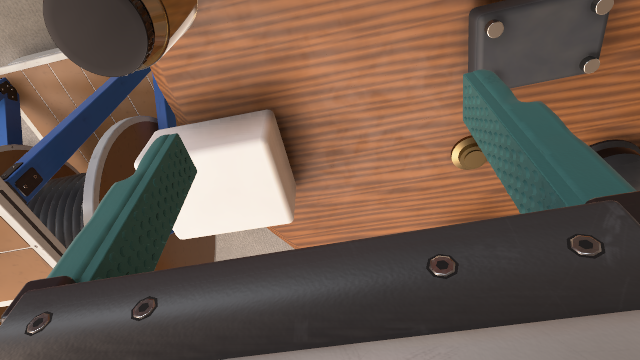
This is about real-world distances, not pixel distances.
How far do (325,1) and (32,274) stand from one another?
616mm

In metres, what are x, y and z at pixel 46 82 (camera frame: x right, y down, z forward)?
(-0.812, -0.289, 1.129)

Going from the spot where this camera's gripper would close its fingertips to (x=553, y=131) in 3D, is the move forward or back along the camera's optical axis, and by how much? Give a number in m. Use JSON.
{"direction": "back", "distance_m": 0.052}

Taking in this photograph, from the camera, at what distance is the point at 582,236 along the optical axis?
2.25 inches

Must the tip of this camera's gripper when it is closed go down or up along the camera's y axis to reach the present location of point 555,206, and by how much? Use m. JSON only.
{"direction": "down", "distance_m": 0.027}

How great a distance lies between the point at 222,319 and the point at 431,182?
509 millimetres

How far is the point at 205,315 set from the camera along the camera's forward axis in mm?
62

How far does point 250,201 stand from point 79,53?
230 millimetres

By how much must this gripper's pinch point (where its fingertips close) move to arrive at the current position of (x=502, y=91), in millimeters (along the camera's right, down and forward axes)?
(58, -7, -30)

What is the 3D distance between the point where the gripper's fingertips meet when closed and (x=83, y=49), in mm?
252

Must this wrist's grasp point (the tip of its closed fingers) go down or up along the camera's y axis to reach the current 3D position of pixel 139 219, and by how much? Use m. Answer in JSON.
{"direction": "down", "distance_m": 0.033}

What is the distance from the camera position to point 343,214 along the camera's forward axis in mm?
576

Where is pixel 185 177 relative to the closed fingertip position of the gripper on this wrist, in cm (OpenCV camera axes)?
(-5.3, 2.0, 0.1)

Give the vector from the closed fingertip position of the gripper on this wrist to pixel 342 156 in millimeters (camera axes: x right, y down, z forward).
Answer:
(31, -10, 361)

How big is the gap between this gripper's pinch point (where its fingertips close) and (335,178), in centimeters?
38.4

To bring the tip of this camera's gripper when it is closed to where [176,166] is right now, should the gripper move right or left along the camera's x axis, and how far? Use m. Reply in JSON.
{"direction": "left", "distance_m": 0.054}

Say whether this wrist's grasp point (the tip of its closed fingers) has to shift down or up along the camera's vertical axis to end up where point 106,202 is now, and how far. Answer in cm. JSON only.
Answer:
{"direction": "down", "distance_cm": 2.8}

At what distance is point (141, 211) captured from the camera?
0.394 ft

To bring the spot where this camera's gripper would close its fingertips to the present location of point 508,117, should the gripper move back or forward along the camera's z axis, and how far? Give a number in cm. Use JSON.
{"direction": "back", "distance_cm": 4.2}

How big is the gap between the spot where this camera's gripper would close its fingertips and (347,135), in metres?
0.34
